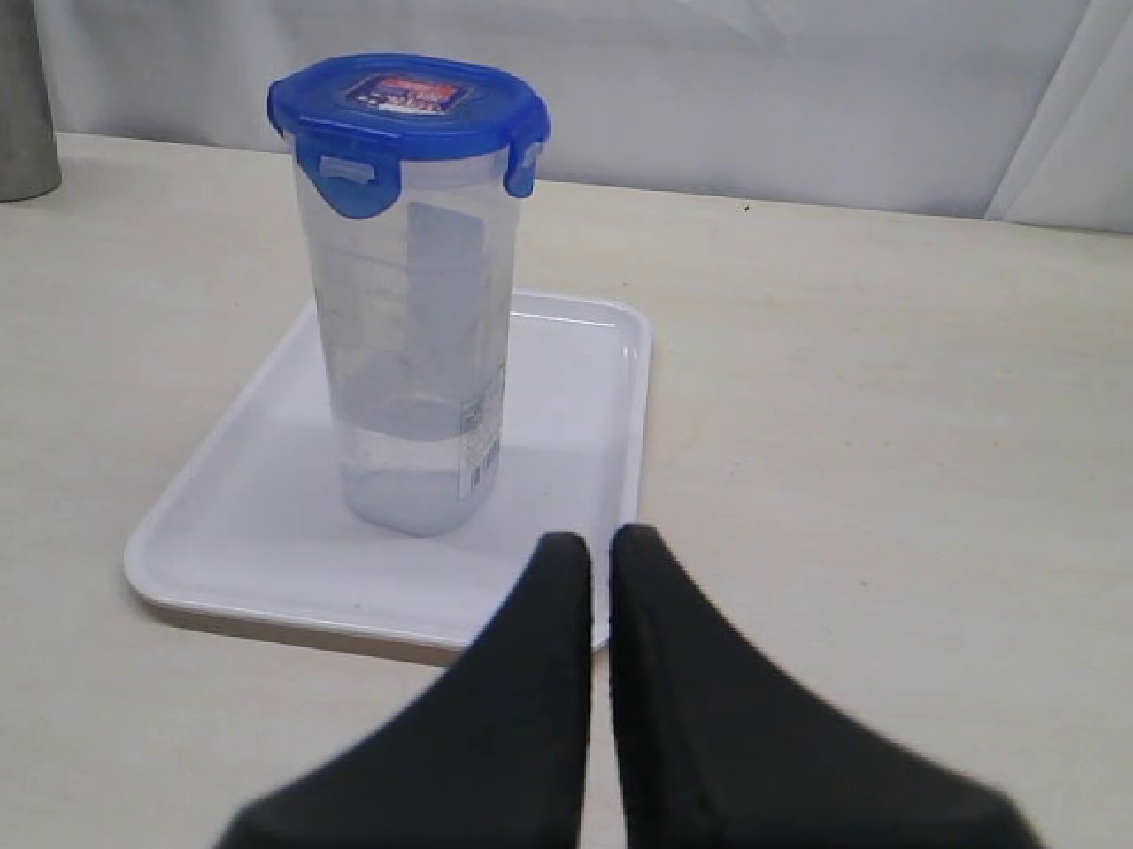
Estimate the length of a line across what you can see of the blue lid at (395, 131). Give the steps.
True size ≈ 8.1 cm
Opposite edges: (295, 145), (546, 112)
Size in the image = √((546 − 295)² + (145 − 112)²) = 253 px
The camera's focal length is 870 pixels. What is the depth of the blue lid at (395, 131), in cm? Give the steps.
Depth = focal length × true size / size in the image = 870 × 8.1 / 253 = 27.9 cm
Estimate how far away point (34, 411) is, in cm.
42.9
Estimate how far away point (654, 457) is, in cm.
43.9
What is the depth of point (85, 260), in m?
0.554
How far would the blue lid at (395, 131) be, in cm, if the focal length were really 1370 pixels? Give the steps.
Depth = focal length × true size / size in the image = 1370 × 8.1 / 253 = 43.9 cm
